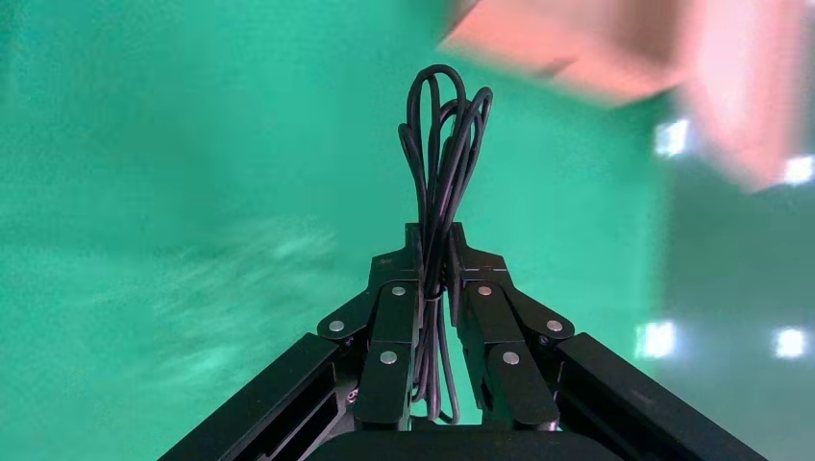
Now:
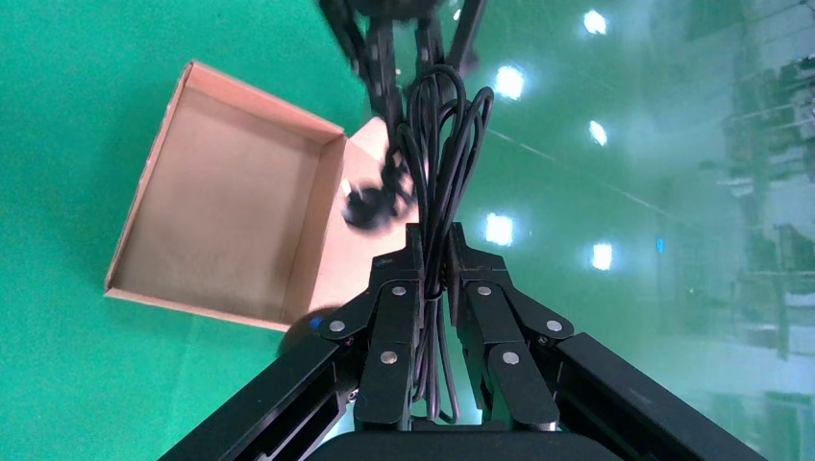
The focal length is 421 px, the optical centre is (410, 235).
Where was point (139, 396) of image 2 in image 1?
[489, 150]
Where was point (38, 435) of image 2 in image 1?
[404, 176]
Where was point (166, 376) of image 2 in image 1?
[514, 131]
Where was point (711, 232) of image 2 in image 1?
out of view
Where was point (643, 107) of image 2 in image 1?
out of view
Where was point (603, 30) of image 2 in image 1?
out of view
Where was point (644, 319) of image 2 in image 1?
out of view
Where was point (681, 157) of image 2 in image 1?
out of view
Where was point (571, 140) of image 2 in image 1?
out of view
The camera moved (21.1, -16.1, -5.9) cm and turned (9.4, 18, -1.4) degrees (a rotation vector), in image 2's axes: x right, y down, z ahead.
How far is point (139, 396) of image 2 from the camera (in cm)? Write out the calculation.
Same point in image 1: (489, 150)
Lens distortion: small
With the camera's turn undone = (489, 150) rotated by (-9.4, -18, 1.4) degrees = (356, 221)
Parallax in x = 356 - 139 = 217 px
Pixels from centre = 356 - 410 = -54 px
Depth = (focal length * move right - pixels from centre * move ahead) / parallax = (421 * 21.1 - (-54) * (-5.9)) / 217 = (8883.1 - 318.6) / 217 = 8564.5 / 217 = 39.5 cm
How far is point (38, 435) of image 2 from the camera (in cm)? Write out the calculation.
Same point in image 1: (404, 176)
Lens distortion: small
With the camera's turn undone = (404, 176) rotated by (-9.4, -18, 1.4) degrees = (268, 243)
Parallax in x = 268 - 38 = 230 px
Pixels from centre = 268 - 410 = -142 px
Depth = (focal length * move right - pixels from centre * move ahead) / parallax = (421 * 21.1 - (-142) * (-5.9)) / 230 = (8883.1 - 837.8) / 230 = 8045.3 / 230 = 35.0 cm
